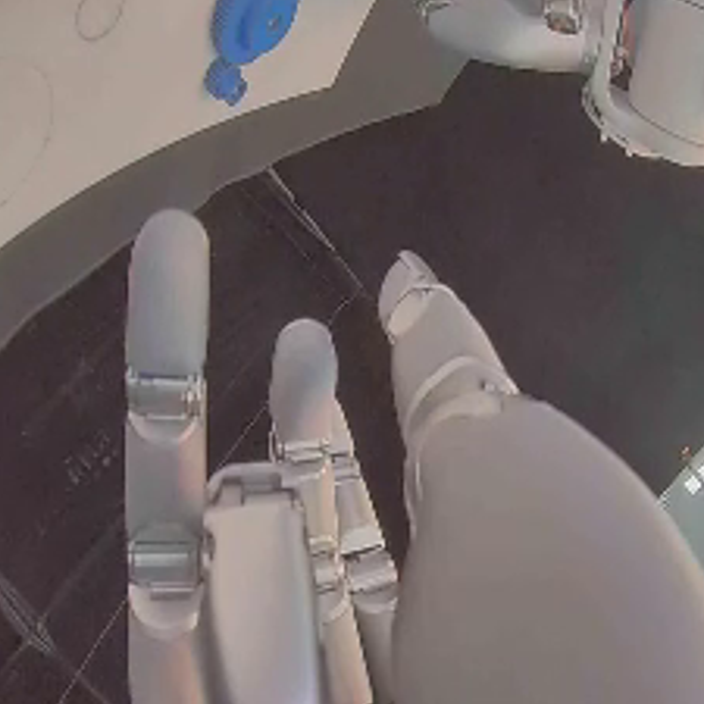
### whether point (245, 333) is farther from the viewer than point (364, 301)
no

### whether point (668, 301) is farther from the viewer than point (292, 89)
yes

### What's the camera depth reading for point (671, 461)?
37.7 in

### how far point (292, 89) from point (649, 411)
42.6 in

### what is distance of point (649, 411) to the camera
37.5 in

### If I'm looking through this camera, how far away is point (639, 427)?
38.1 in

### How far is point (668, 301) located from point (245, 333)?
40.3 in

